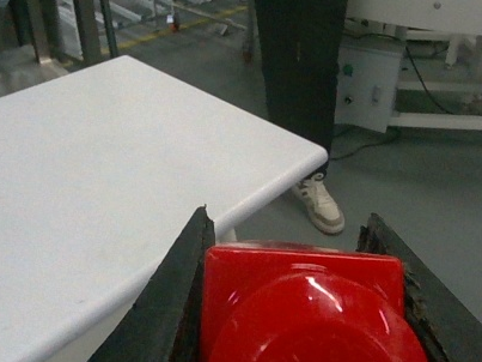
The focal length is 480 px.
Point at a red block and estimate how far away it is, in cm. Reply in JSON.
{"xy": [312, 327], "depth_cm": 6.2}
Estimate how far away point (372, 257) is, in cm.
8.0
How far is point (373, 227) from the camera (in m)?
0.088
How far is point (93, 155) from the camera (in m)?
0.648
